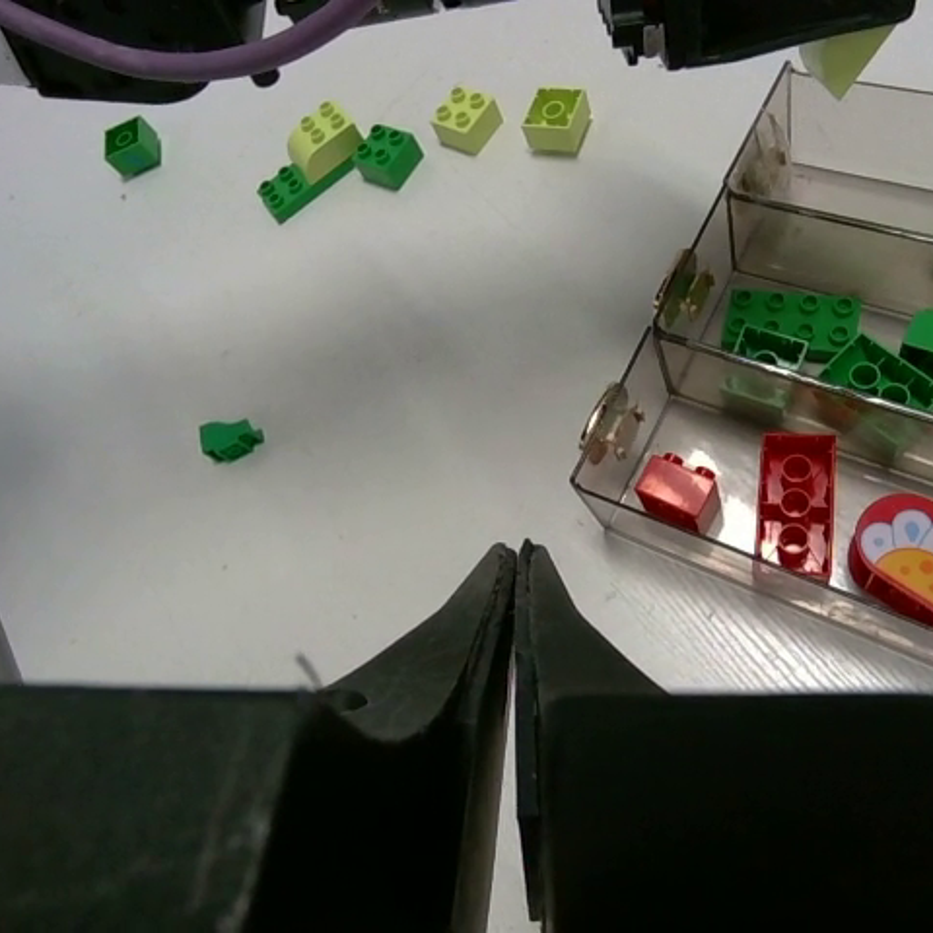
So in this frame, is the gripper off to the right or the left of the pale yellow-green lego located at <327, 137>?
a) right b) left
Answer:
a
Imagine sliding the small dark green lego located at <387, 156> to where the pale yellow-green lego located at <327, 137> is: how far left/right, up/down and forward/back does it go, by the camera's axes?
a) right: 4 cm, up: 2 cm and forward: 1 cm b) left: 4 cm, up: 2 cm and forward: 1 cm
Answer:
b
